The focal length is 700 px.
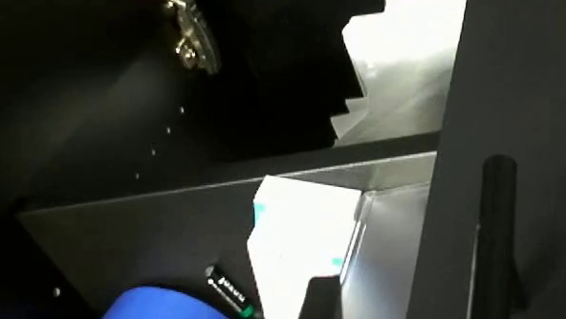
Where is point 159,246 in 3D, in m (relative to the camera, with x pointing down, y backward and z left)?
(0.057, -0.475, 0.079)

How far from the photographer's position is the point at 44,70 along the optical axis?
0.57 m

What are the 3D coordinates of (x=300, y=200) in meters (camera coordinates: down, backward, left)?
(0.023, -0.397, -0.010)

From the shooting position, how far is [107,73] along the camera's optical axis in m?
0.63

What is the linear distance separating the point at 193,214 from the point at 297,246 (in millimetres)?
79

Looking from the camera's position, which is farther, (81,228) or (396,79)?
(396,79)

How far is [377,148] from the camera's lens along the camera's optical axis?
383mm

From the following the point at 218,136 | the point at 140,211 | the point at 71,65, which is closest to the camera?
the point at 140,211

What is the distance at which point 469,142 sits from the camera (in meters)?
0.31

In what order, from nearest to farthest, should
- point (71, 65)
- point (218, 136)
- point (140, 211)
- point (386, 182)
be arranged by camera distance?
point (386, 182), point (140, 211), point (71, 65), point (218, 136)

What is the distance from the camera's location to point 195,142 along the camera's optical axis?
0.70 metres

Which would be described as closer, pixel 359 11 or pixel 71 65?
pixel 71 65

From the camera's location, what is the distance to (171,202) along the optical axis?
445 mm

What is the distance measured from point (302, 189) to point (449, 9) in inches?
15.08

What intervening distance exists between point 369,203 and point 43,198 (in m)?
0.24

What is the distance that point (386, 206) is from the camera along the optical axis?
15.05 inches

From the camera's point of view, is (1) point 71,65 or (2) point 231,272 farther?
(1) point 71,65

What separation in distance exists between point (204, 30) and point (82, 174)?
0.728ft

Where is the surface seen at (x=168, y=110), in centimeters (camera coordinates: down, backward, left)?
(-4.3, -68.4, 10.2)

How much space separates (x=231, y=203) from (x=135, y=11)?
0.31 metres

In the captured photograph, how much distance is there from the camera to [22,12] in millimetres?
564

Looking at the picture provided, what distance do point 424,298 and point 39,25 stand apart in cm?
42.0

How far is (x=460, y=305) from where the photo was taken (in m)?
0.24
